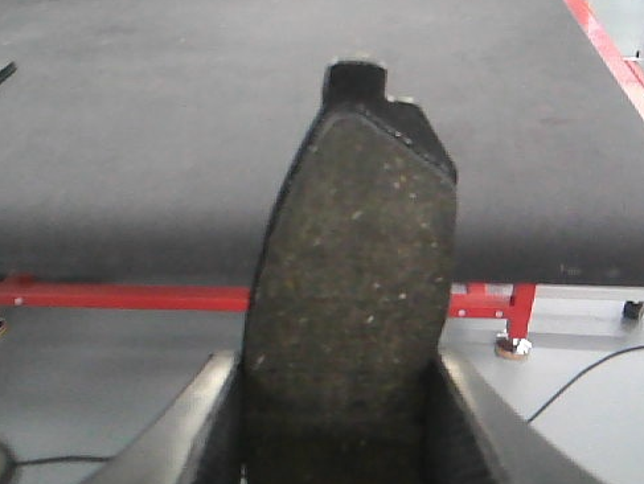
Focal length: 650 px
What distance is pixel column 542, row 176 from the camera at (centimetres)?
About 63.7 centimetres.
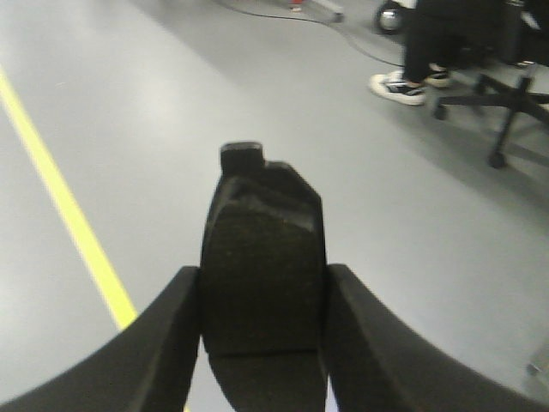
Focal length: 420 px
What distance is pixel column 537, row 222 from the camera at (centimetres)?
About 152.8 centimetres.
